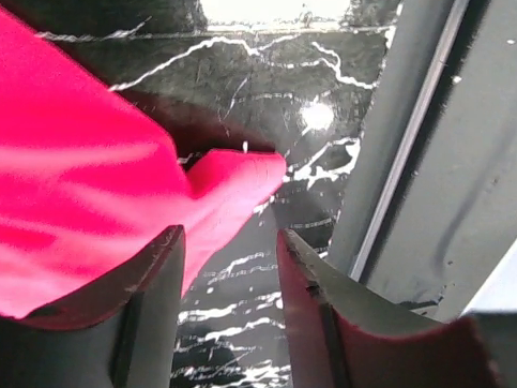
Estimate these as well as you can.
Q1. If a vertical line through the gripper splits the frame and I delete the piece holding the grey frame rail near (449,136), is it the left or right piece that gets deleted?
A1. right

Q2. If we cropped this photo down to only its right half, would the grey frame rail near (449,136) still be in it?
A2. yes

